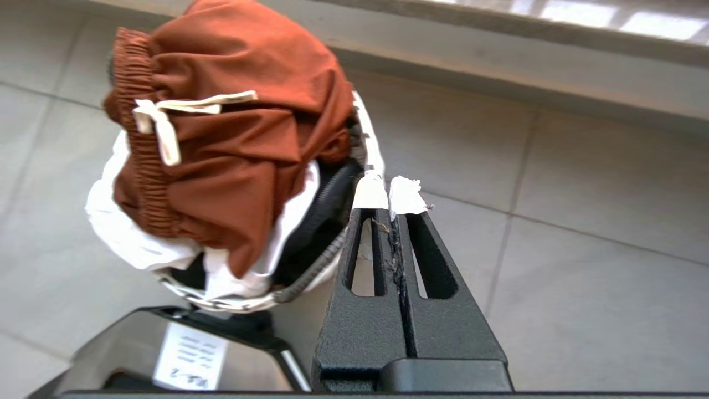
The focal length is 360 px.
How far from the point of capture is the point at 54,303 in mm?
871

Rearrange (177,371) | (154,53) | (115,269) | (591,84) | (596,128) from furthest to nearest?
(115,269)
(596,128)
(591,84)
(177,371)
(154,53)

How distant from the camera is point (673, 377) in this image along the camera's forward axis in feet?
2.17

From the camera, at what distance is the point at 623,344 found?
0.68 m

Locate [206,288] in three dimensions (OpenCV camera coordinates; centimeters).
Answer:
(-19.8, 11.6, 46.5)

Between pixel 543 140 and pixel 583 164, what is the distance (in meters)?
0.09

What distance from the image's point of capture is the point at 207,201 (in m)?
0.39

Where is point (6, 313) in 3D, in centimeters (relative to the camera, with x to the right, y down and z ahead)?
(-87.9, 28.6, 88.6)

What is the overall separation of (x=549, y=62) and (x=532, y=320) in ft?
1.60

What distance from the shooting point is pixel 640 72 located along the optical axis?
0.58 metres

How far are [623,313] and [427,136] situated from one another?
1.706 ft

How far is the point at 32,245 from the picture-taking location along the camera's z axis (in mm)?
907

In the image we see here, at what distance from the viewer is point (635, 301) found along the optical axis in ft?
2.27

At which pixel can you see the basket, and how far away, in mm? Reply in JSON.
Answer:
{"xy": [221, 304], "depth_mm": 446}

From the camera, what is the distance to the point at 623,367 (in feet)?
2.22

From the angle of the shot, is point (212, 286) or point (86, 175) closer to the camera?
point (212, 286)

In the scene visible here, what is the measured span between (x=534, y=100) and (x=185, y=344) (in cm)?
77.9
